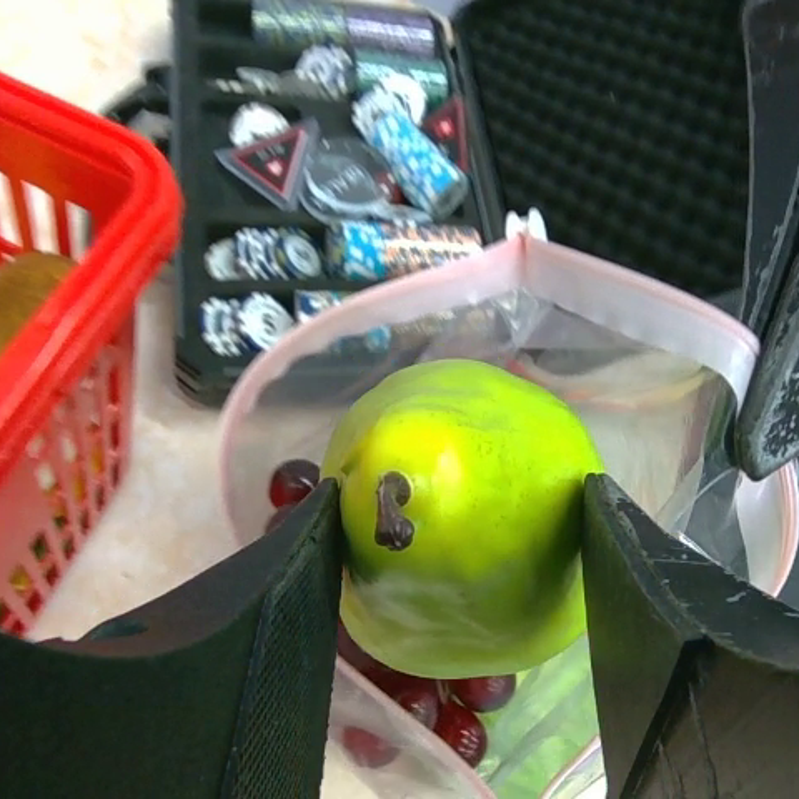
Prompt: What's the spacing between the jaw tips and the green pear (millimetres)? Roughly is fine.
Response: 24mm

